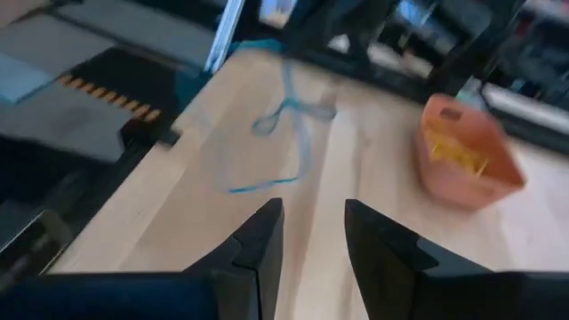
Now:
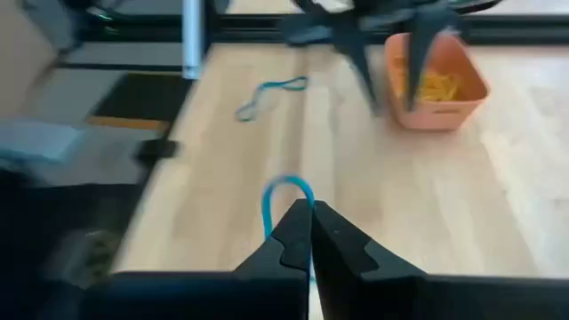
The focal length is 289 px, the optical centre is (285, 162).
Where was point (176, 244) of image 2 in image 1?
[146, 255]
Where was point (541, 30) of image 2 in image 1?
[554, 138]
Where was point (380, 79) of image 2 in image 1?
[407, 135]
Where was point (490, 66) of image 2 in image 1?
hidden
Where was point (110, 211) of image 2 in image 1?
[74, 187]
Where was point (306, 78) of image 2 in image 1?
[334, 110]
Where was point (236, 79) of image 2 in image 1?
[259, 86]
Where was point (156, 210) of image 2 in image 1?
[131, 203]
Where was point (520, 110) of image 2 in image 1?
[535, 208]
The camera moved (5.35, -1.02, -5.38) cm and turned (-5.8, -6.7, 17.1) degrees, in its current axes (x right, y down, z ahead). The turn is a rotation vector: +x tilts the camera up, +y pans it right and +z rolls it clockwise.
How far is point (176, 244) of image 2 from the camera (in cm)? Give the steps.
Same point in image 1: (146, 255)
Lens distortion: small
Corrected for the turn = (146, 255) rotated by (5.8, 6.7, -17.1) degrees = (215, 250)
Parallax in x = 215 - 176 = 39 px
Pixels from centre = 215 - 285 = -70 px
Depth = (focal length * move right - pixels from centre * move ahead) / parallax = (289 * 5.35 - (-70) * (-5.38)) / 39 = (1546.15 - 376.6) / 39 = 1169.55 / 39 = 30.0 cm
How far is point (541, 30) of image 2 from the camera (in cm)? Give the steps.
Same point in image 1: (554, 138)
Lens distortion: small
Corrected for the turn = (554, 138) rotated by (5.8, 6.7, -17.1) degrees = (607, 7)
Parallax in x = 607 - 541 = 66 px
Pixels from centre = 607 - 285 = 322 px
Depth = (focal length * move right - pixels from centre * move ahead) / parallax = (289 * 5.35 - 322 * (-5.38)) / 66 = (1546.15 - (-1732.36)) / 66 = 3278.51 / 66 = 49.7 cm
